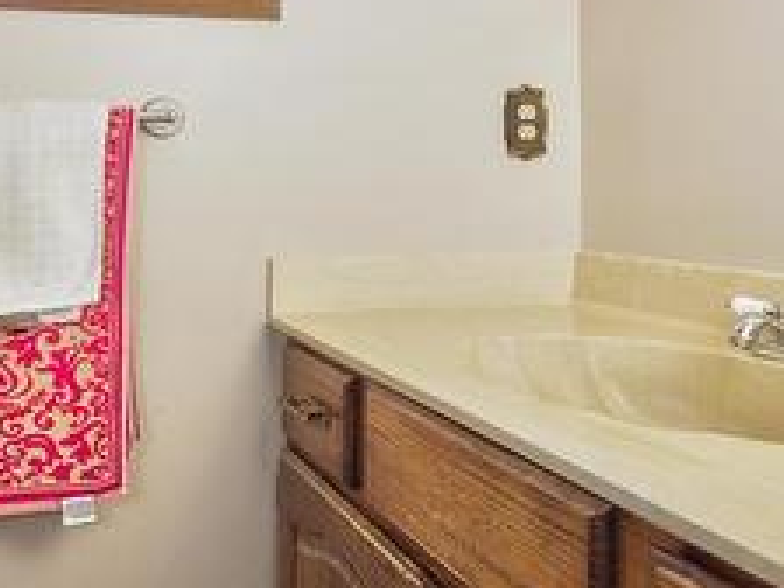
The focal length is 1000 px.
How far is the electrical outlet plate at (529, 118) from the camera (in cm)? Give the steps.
Edge pixels: (526, 85), (526, 162)
Physical span: about 14.0 cm
Span in pixels = 162 - 85 = 77 px
Distance from the camera = focal length * physical span / span in pixels = 1000 * 14.0 / 77 = 181.8 cm
